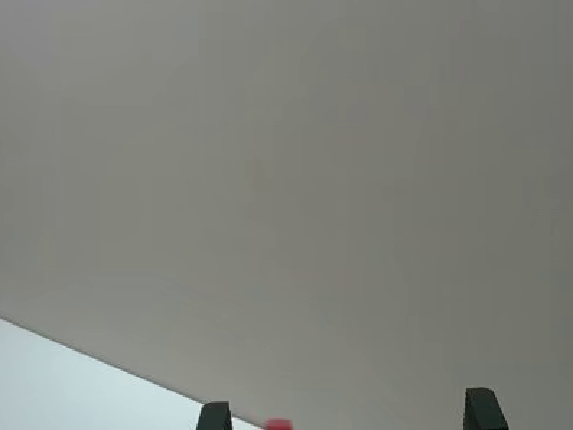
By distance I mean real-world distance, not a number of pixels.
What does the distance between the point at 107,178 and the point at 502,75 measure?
38.3 cm

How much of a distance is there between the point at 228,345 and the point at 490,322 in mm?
254

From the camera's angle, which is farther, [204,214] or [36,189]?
[36,189]

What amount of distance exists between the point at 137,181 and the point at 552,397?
1.245 ft

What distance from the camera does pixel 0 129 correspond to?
25.35 inches

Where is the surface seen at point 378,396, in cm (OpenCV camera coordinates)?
(6.9, 13.6, 41.5)

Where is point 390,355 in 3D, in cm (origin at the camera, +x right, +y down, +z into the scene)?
(7.4, 10.0, 39.6)

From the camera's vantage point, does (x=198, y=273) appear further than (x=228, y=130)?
Yes

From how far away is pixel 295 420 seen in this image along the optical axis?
486mm

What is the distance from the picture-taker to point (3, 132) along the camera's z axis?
2.105 ft

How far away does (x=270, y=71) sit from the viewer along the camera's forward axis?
1.275ft

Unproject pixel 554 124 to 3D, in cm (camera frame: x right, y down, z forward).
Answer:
(13.6, -4.6, 28.0)

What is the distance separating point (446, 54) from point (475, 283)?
0.442 feet

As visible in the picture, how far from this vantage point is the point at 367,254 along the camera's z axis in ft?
1.25

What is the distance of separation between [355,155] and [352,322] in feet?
0.41

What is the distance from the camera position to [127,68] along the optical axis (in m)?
0.48

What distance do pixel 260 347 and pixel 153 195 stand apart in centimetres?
16.3

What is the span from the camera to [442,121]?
1.048 ft

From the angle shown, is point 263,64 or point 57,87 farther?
point 57,87

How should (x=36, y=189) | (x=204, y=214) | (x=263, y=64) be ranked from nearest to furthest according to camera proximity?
(x=263, y=64) < (x=204, y=214) < (x=36, y=189)

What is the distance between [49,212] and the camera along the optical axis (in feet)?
2.08

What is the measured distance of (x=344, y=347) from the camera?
0.42 meters

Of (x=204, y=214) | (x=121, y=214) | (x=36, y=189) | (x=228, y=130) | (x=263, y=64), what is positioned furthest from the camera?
(x=36, y=189)
